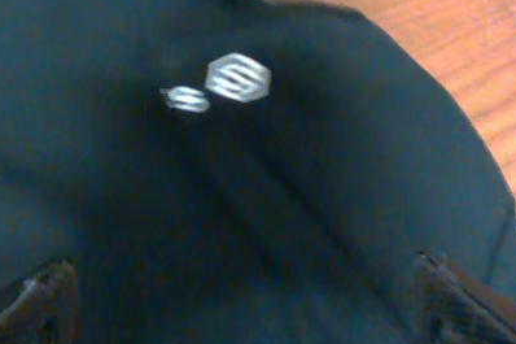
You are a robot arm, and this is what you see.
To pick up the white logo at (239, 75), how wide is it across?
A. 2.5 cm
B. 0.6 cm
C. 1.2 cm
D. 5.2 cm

A. 2.5 cm

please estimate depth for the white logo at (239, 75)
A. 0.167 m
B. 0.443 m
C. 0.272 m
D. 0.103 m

A. 0.167 m

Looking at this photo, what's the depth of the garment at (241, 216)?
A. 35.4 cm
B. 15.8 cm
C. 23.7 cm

B. 15.8 cm

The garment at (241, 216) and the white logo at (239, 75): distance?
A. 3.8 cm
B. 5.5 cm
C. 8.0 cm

B. 5.5 cm

